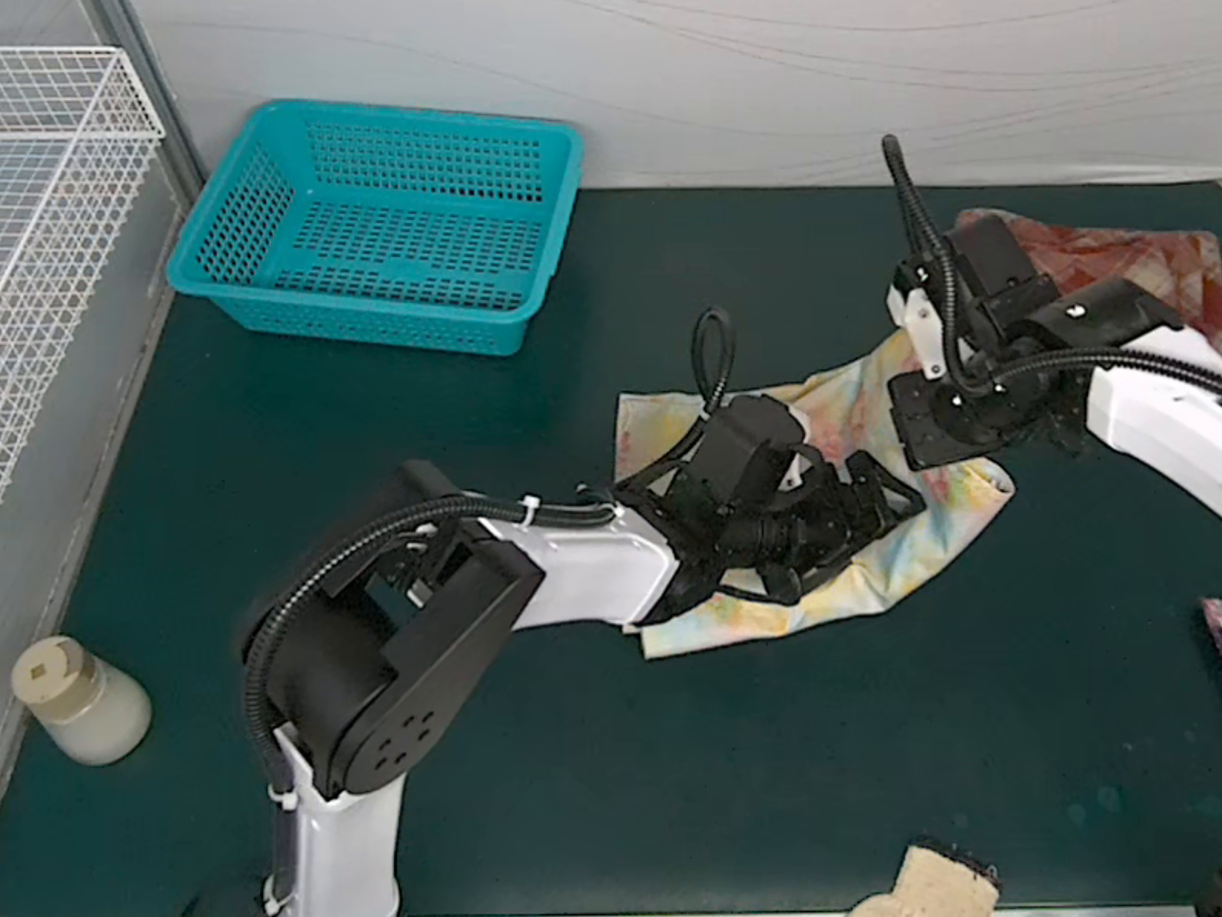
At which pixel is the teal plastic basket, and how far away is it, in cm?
(373, 226), 120.5 cm
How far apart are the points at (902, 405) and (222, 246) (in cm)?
69.1
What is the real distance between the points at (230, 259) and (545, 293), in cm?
33.1
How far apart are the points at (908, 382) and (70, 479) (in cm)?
77.9
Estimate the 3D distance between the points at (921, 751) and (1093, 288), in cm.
42.8
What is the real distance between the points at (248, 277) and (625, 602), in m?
0.65
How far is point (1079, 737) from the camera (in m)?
0.87
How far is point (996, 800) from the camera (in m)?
0.83
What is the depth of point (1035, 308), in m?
0.68
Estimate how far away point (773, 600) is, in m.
0.86
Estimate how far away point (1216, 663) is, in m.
0.90
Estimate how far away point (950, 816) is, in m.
0.83
